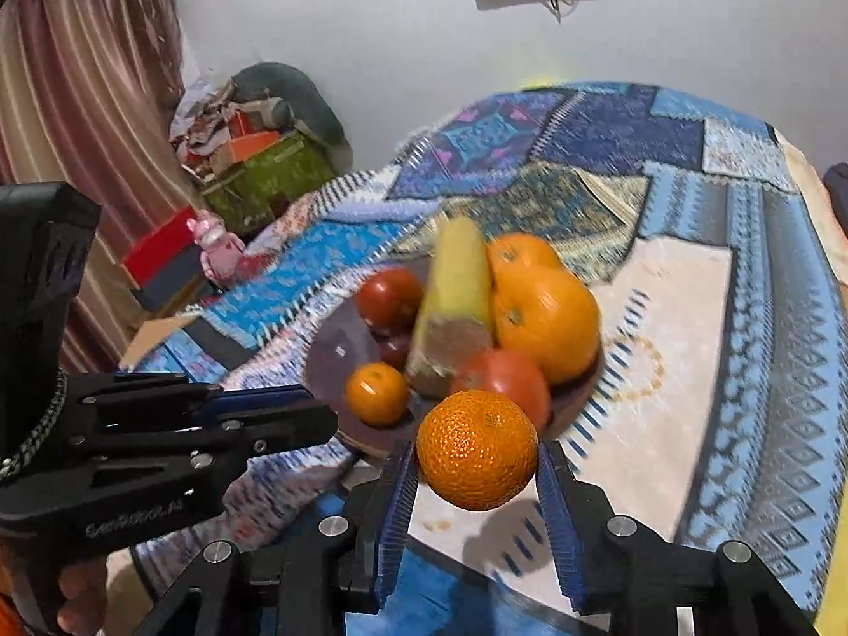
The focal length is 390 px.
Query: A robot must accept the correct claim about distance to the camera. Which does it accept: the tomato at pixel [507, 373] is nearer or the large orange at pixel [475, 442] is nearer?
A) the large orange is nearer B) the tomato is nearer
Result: A) the large orange is nearer
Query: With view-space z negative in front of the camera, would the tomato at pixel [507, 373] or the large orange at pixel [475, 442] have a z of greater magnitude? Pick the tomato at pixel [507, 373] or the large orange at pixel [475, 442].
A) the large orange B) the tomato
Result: B) the tomato
